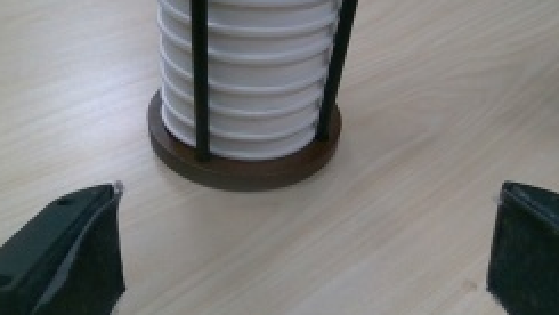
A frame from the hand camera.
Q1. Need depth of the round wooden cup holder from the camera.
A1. 0.242 metres.

